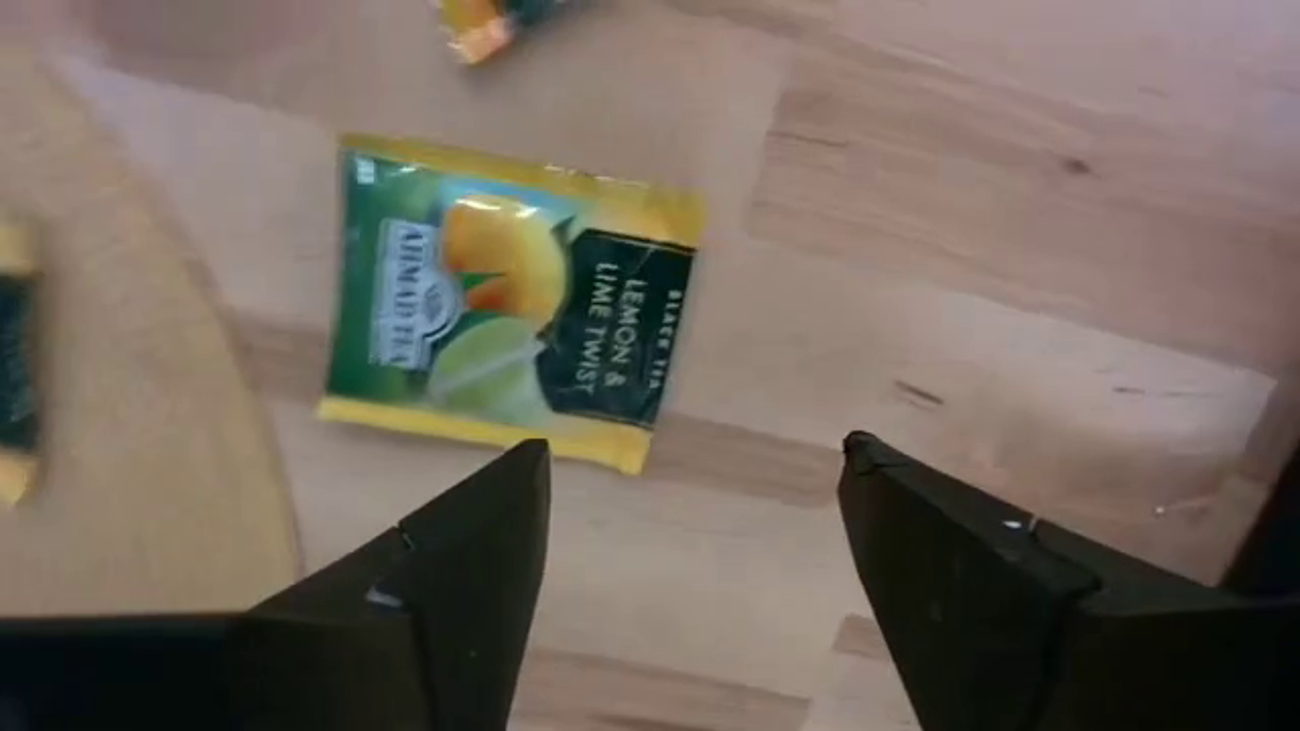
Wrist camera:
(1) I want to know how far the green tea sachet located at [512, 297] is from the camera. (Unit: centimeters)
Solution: 15 cm
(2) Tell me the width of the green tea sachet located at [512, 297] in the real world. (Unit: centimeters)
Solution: 8 cm
